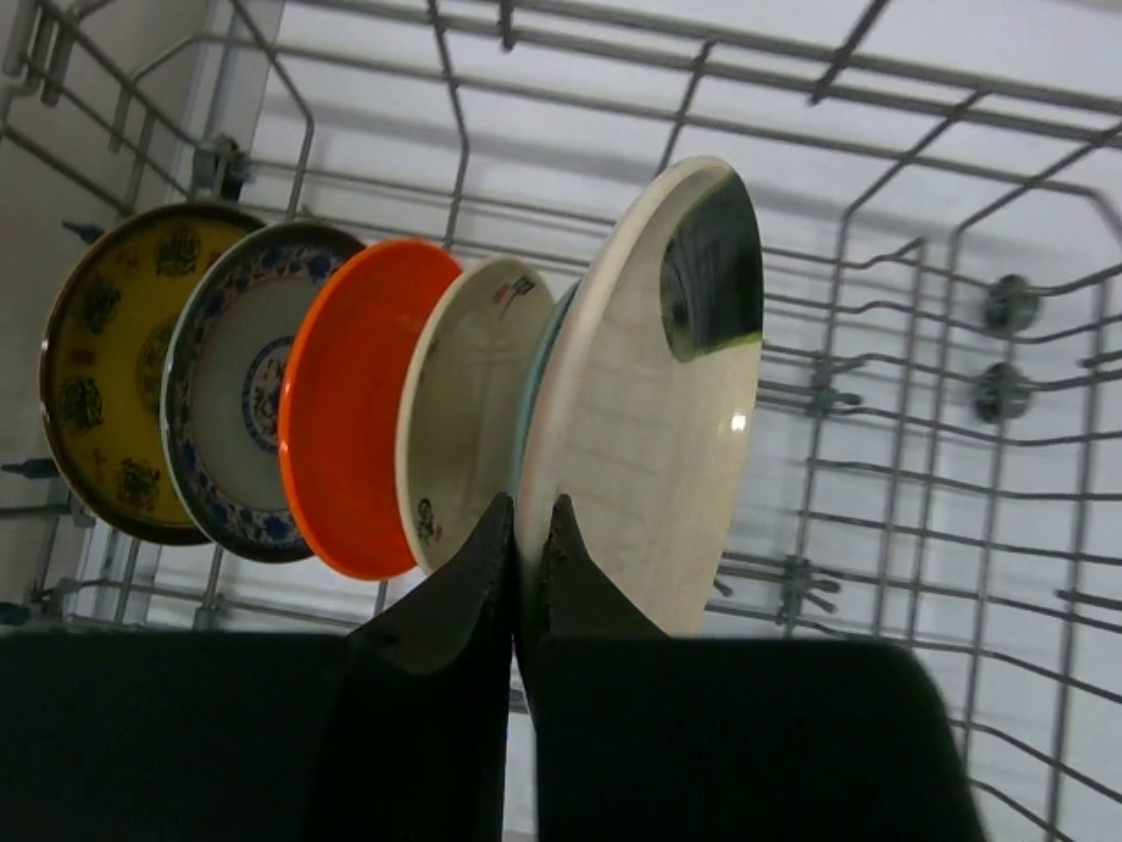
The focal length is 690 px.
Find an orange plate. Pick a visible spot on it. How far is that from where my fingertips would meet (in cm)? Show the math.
Where the fingertips would meet: at (532, 504), depth ≈ 14.9 cm
Orange plate: at (360, 332), depth ≈ 28.2 cm
Forward = object depth - fingertip depth = 28.2 - 14.9 = 13.3 cm
Right of the fingertips ≈ -7.6 cm
Down from the fingertips ≈ -5.5 cm
Distance = √(forward² + right² + down²) = √(13.3² + (-7.6)² + (-5.5)²) = 16.3 cm
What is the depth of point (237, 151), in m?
0.390
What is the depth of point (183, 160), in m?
0.383
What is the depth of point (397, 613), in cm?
8.5
